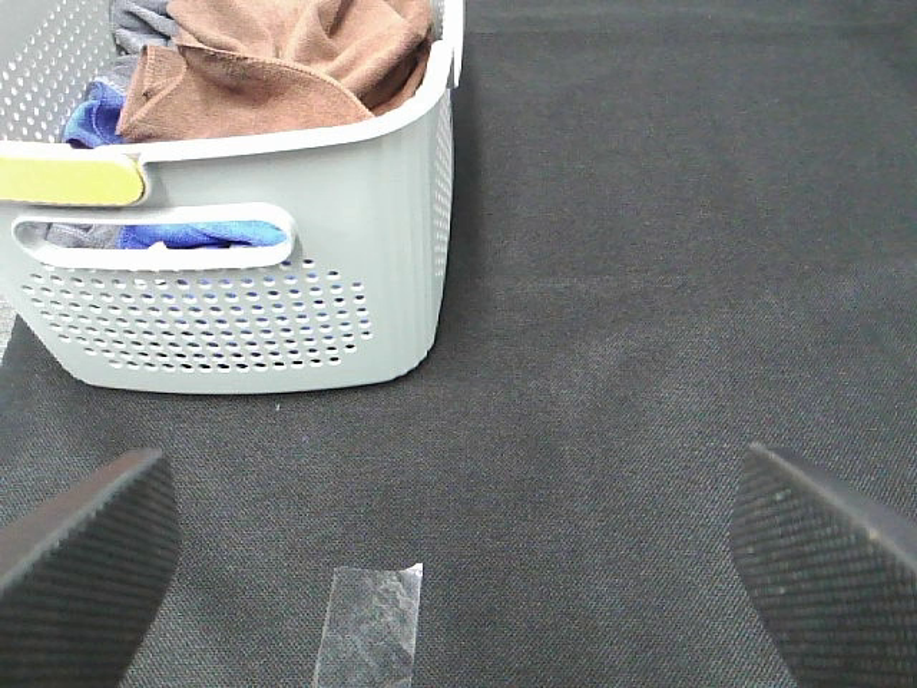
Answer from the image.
(1) Say the depth of the grey perforated basket at pixel (x=260, y=301). In inches, please.
Solution: 13.7
(2) Which side of the fingers is the brown towel at pixel (x=280, y=65) on, and how far over? In inches, please. Positive means right.
Solution: -4.0
(3) Project the fingertip-to-brown towel at pixel (x=280, y=65) vector onto the approach axis: how long is it? In inches, please.
Solution: 14.2
(4) The grey perforated basket at pixel (x=260, y=301), relative to the gripper: left side or right side?
Solution: left
(5) Looking through the gripper camera, what's the vertical distance between the gripper's aim line and the brown towel at pixel (x=280, y=65)? In inches, please. Use signs: + is up.
Solution: +2.3
